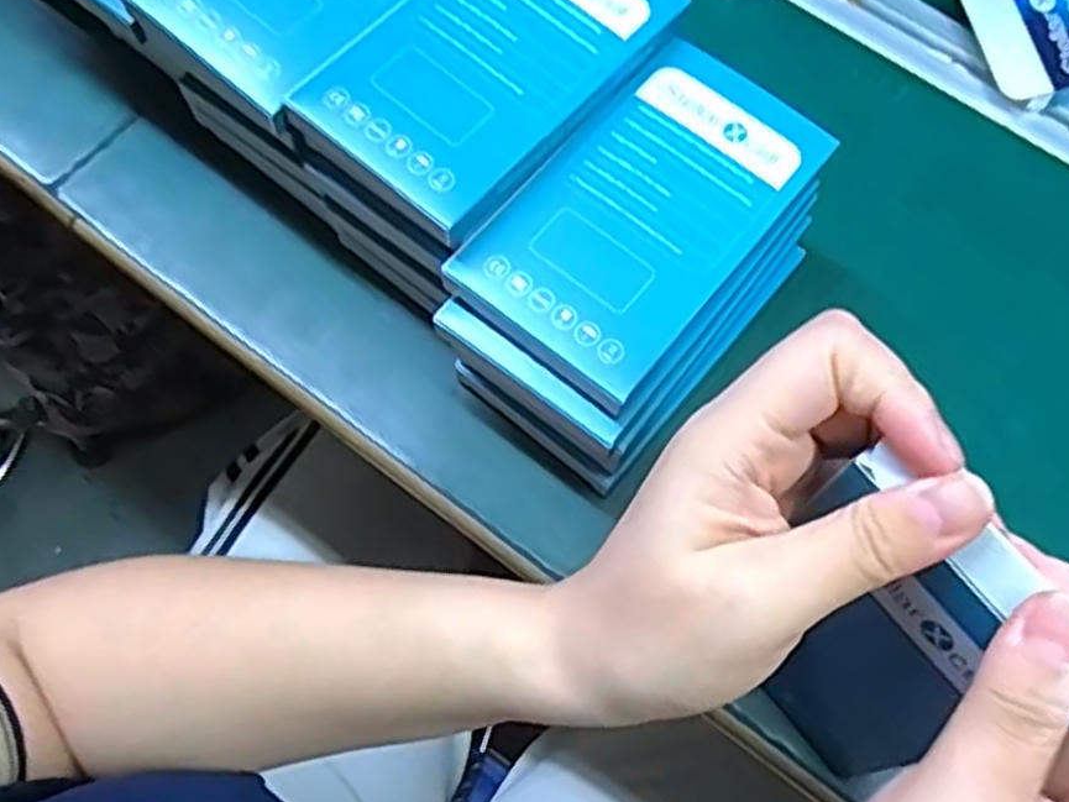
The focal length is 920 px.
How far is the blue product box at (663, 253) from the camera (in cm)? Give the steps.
Opposite edges: (752, 81), (532, 354)
True size ≈ 12.3 cm
Apparent size = sqrt((752 - 532)^2 + (354 - 81)^2) = 351 px
Distance = focal length * true size / apparent size = 920 * 12.3 / 351 = 32.2 cm
